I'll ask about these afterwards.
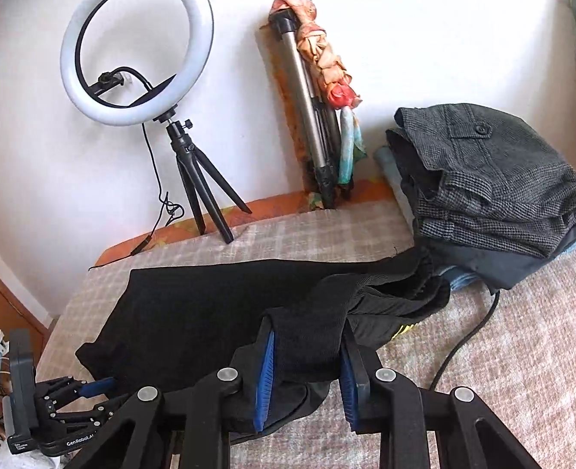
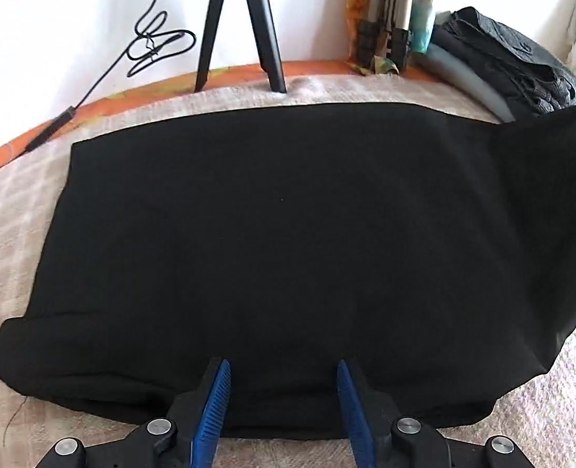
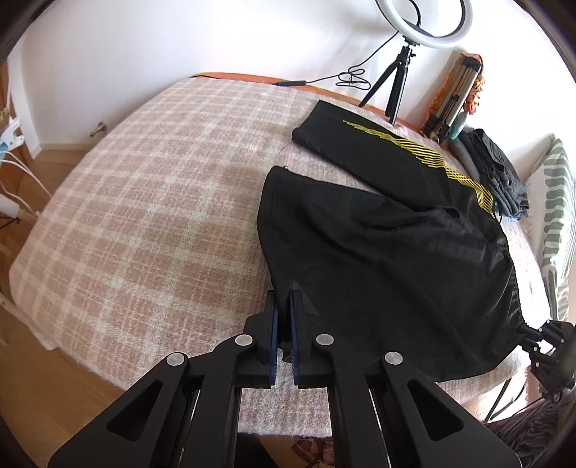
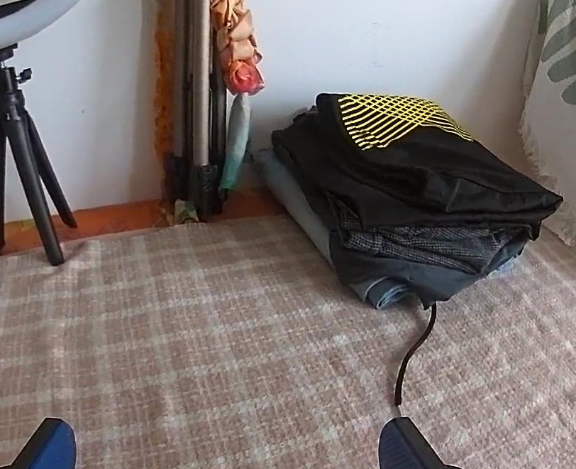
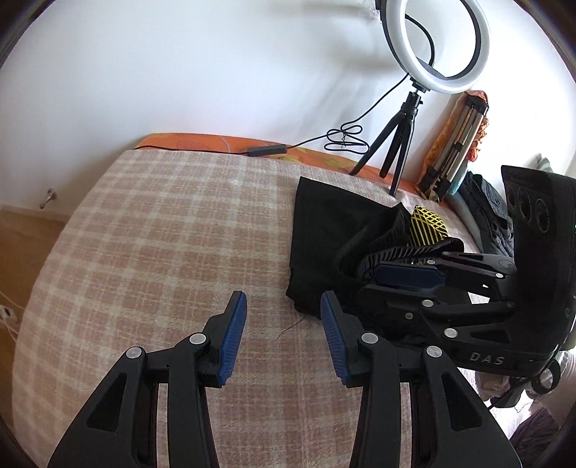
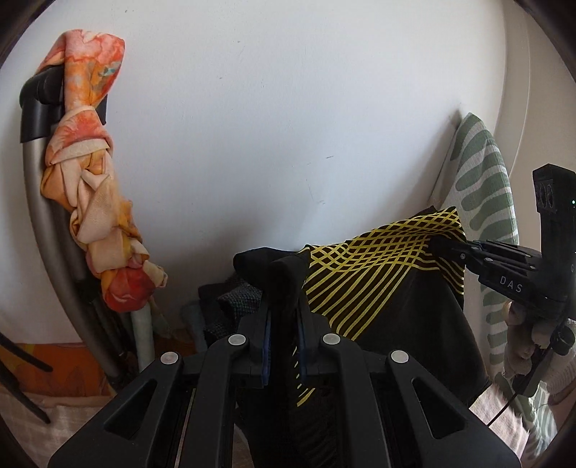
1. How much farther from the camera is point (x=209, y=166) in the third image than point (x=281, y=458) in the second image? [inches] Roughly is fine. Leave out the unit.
5
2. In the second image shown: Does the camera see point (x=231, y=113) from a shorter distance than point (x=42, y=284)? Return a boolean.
false
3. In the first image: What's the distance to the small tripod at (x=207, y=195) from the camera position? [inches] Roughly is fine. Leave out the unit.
15
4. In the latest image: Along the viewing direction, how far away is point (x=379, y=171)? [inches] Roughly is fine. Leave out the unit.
11
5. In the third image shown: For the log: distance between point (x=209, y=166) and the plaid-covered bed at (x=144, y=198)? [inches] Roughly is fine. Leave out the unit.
3
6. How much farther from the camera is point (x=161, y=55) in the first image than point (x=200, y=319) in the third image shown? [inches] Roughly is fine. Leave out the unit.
8
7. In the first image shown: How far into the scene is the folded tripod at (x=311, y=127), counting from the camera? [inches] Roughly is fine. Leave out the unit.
13
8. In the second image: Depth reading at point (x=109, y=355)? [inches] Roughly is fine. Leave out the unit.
5
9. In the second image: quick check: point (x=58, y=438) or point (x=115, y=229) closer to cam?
point (x=58, y=438)
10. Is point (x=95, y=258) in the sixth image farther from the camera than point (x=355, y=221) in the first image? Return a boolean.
false
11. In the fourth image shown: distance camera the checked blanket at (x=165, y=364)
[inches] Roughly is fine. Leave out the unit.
12
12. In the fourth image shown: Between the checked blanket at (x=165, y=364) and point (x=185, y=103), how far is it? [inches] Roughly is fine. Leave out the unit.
11
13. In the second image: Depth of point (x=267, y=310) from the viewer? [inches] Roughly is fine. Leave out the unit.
5
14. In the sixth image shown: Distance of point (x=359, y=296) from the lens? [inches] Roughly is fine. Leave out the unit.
6
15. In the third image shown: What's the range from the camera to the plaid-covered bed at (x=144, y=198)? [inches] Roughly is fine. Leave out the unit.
7
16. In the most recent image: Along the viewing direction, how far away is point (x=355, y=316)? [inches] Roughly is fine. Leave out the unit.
6
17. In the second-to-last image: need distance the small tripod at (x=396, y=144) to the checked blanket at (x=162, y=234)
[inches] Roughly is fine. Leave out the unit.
17
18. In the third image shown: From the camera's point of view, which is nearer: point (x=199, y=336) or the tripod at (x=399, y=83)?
point (x=199, y=336)
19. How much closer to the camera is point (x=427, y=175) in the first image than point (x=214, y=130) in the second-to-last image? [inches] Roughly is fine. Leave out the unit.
6
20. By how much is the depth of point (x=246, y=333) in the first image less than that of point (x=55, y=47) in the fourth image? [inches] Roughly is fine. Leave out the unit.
5
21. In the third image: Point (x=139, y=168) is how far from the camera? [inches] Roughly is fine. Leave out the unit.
8
